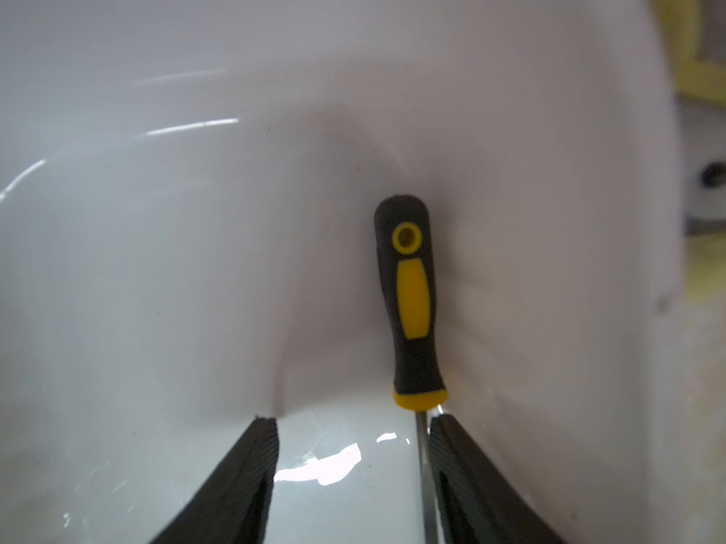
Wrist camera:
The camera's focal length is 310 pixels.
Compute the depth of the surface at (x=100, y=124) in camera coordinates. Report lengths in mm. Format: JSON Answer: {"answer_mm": 84}
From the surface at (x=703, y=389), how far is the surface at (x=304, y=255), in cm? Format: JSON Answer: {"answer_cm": 16.0}
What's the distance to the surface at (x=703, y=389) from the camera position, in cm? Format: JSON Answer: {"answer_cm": 12.5}
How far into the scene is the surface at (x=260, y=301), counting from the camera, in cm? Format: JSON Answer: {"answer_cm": 10.1}
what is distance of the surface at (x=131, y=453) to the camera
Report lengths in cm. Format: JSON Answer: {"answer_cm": 10.2}
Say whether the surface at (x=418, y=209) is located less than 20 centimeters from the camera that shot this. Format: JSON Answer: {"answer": true}
